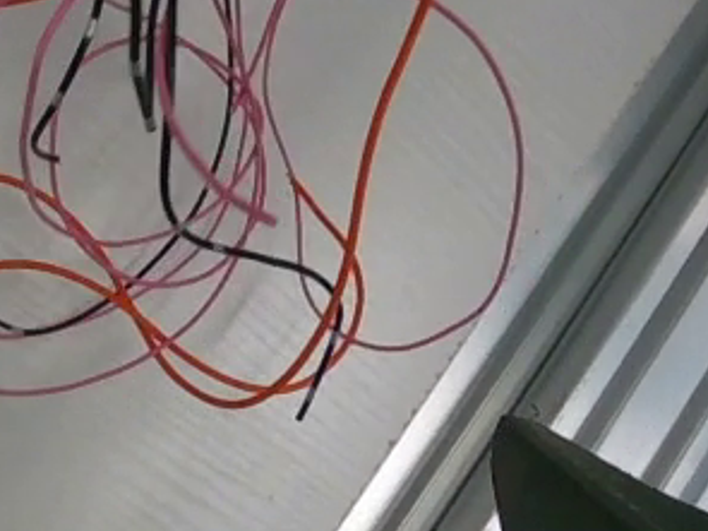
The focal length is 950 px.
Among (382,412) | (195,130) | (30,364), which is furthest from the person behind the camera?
(382,412)

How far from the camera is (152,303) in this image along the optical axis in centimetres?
25.0

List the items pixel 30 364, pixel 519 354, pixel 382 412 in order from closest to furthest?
pixel 30 364
pixel 382 412
pixel 519 354

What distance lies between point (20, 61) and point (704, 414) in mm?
243

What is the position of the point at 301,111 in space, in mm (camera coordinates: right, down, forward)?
(-17, -43, 271)

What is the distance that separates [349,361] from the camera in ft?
0.90

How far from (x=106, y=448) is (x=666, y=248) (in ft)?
0.63

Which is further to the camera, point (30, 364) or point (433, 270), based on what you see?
point (433, 270)

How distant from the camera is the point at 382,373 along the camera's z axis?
278 millimetres

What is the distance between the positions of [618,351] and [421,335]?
0.237 feet

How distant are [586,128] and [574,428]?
0.10m

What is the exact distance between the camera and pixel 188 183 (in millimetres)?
256

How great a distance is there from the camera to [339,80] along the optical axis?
0.28 m

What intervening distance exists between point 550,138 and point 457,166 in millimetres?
35

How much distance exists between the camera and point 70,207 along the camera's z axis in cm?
24.2

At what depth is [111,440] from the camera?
0.798 feet

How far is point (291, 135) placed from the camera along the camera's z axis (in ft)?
0.88

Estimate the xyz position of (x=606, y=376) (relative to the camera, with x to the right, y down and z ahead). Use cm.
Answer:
(7.9, 3.6, 31.2)

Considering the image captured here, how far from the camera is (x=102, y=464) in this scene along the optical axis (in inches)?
9.52

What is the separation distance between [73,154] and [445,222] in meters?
0.11

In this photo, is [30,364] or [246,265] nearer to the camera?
[30,364]

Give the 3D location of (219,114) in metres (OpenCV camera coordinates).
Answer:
(-0.039, -0.042, 0.261)

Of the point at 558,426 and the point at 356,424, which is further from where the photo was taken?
the point at 558,426
